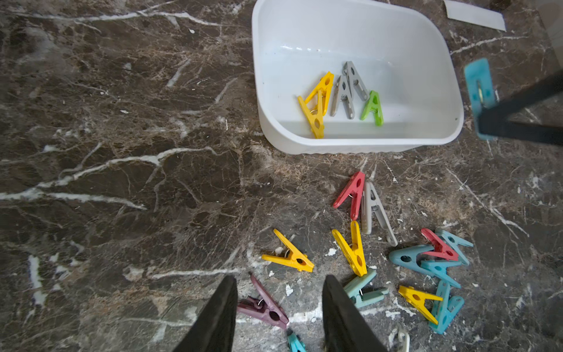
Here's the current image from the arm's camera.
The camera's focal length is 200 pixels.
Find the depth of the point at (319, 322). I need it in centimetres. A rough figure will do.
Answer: 21
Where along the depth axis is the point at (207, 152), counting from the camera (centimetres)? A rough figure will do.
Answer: 22
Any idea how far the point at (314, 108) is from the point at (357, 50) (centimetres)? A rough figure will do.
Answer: 12
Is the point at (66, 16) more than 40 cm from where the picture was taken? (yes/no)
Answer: no
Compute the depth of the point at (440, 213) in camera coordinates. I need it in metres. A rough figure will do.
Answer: 0.28
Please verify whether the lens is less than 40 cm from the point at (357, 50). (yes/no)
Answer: yes
